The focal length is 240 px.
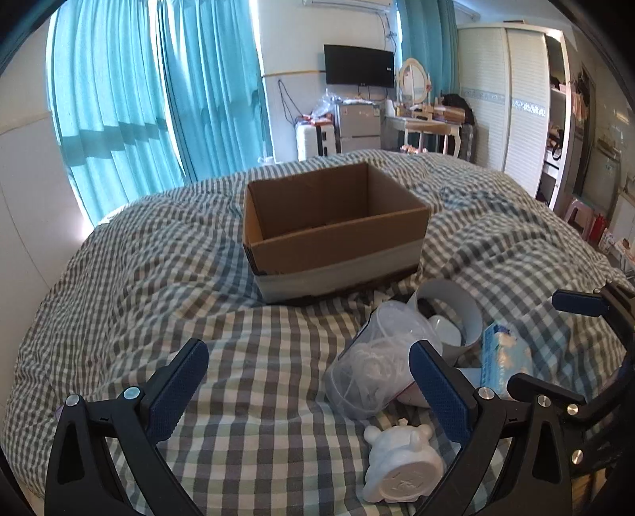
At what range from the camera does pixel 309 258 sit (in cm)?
26.2

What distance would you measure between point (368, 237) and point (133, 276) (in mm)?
334

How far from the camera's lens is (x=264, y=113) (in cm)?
194.4

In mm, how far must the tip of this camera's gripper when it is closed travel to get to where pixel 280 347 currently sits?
85

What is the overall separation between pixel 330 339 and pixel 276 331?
0.054 metres

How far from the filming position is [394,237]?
0.900 ft

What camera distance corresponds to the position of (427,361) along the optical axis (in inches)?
3.45

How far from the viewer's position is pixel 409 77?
5.791ft

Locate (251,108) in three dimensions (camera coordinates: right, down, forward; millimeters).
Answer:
(-544, -1569, 1910)

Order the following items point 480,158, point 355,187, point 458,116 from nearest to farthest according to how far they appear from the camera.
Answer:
point 355,187, point 458,116, point 480,158

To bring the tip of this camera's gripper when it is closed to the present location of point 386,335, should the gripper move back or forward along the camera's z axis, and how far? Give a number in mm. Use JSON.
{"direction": "forward", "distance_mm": 21}

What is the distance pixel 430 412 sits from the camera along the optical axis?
16.7 centimetres

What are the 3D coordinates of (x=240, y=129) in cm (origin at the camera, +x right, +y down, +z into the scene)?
(-65.6, -138.7, 201.4)

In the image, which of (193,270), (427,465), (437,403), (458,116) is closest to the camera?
(437,403)

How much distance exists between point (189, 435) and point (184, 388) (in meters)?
0.087

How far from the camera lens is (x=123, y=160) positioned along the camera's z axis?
3.213 feet

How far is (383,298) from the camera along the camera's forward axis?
306mm

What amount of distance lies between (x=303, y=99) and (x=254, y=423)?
8.028 ft

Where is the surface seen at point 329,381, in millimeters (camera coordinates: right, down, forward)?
(17, 83, 174)

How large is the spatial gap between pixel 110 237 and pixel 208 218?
267 mm

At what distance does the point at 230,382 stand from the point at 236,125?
2.435 metres

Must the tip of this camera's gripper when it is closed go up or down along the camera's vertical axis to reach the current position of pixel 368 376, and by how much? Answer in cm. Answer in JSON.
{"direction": "down", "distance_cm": 3.4}

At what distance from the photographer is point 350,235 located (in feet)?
0.845

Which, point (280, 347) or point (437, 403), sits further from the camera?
point (280, 347)

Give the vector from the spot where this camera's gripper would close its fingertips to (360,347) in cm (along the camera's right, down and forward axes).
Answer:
(3.5, 1.6, 2.4)

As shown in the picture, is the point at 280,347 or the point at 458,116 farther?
the point at 458,116
